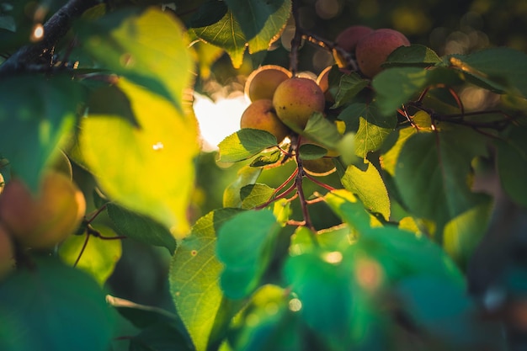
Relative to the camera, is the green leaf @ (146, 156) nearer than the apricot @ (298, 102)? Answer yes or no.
yes
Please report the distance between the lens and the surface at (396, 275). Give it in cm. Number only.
38.1
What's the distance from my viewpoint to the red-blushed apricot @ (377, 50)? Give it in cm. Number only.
56.0
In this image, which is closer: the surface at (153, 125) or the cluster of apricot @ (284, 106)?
surface at (153, 125)
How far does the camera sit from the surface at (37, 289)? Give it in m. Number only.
0.406
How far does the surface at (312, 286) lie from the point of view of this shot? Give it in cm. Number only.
38.1
